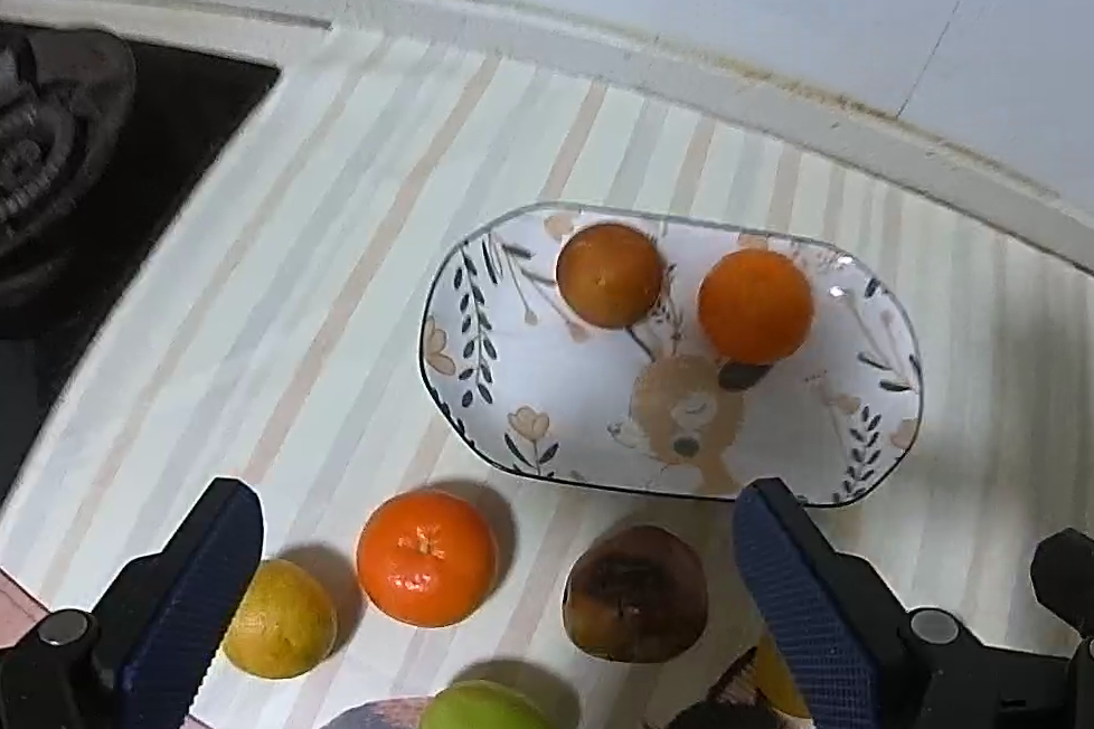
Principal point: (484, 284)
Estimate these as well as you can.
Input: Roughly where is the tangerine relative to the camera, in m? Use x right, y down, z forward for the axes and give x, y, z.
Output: [-0.029, 0.113, 0.280]
